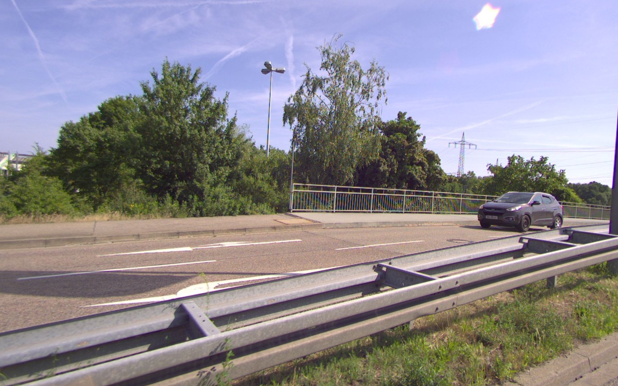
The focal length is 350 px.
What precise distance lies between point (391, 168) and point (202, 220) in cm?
1138

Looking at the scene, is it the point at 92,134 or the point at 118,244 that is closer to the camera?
the point at 118,244

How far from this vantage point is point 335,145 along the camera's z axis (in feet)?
55.3

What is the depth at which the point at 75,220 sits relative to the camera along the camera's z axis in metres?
10.8

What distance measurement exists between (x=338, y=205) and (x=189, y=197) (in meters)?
8.65

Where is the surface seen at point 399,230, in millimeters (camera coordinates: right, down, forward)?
(2954, 1172, 11383)

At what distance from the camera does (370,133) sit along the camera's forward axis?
20.2m

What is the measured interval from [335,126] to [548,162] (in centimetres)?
2488

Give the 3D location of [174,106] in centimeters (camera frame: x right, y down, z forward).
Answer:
(-533, -331, 1391)

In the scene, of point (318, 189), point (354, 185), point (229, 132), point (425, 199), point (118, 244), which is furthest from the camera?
point (425, 199)

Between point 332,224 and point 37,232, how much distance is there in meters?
8.47

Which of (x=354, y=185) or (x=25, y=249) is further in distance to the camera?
(x=354, y=185)

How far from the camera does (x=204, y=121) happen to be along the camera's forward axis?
1604 centimetres

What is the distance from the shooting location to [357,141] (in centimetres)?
1727

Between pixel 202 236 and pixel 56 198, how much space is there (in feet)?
18.6

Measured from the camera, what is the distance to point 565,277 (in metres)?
4.90

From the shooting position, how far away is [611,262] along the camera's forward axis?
561 cm

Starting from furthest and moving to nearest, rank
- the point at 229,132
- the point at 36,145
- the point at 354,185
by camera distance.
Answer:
the point at 36,145 > the point at 354,185 > the point at 229,132

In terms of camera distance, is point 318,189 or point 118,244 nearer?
point 118,244

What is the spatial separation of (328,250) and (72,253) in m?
5.34

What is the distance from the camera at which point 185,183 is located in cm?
1468

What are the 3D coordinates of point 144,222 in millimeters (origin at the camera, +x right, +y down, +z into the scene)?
(-5049, 860, 10694)

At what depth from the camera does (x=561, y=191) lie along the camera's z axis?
1216 inches
